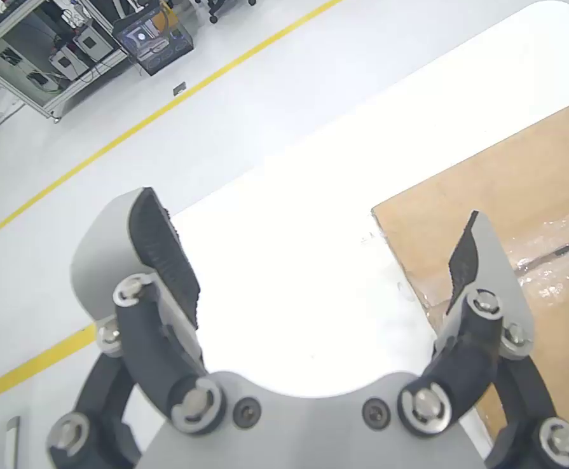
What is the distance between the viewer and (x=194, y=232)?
0.663m

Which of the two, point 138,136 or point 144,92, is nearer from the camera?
point 138,136

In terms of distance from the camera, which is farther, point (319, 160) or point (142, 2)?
point (142, 2)

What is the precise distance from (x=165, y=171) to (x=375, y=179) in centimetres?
164.6

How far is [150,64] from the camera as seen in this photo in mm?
2489

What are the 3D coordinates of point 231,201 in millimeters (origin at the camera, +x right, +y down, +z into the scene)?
(-113, -71, 655)

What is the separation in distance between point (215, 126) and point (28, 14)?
7.918 feet

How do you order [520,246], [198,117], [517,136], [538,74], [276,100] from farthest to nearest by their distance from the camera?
[198,117], [276,100], [538,74], [517,136], [520,246]

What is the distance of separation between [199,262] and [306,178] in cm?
26.8

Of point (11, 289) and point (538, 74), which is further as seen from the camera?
point (11, 289)

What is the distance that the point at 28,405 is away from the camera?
61.92 inches

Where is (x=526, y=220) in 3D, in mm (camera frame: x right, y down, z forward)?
(214, -11, 246)

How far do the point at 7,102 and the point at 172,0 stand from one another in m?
3.185

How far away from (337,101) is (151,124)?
1427mm

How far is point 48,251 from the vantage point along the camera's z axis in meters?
2.065

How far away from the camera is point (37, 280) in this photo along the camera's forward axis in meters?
1.981

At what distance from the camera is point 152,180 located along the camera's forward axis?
6.229 feet

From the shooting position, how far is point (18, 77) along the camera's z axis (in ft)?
8.857

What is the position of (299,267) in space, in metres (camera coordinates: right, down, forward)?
(0.025, 0.054, 0.520)

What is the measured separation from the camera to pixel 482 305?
0.273 ft

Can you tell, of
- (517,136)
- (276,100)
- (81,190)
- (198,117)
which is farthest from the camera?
(81,190)

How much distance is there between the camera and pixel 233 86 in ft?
6.442

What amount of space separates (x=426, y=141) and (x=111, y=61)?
10.600 ft
